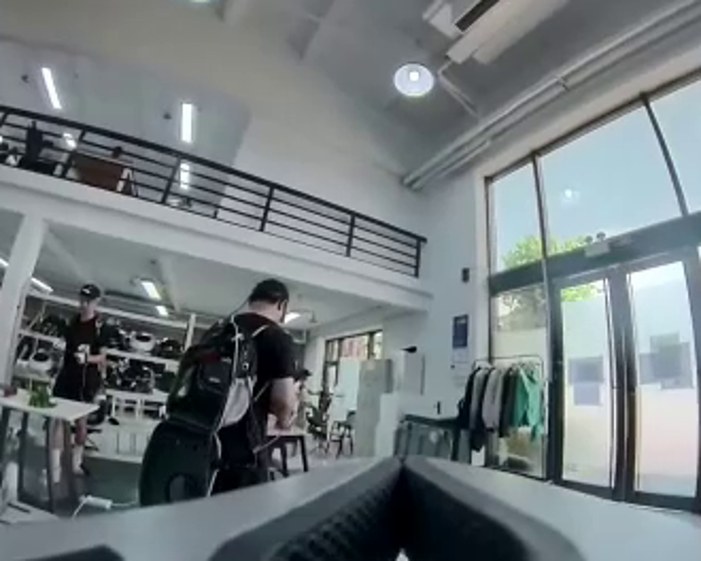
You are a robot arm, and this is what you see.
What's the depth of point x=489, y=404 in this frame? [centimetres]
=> About 326.9 centimetres from the camera.
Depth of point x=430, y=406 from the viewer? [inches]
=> About 176.2 inches from the camera.
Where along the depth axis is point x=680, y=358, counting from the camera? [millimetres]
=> About 2015 millimetres.
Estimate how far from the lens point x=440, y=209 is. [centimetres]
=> Point x=440, y=209 sits about 537.5 centimetres away.
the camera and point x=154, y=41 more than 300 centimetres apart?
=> yep
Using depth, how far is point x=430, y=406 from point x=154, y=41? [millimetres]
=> I'd say 7107 millimetres.
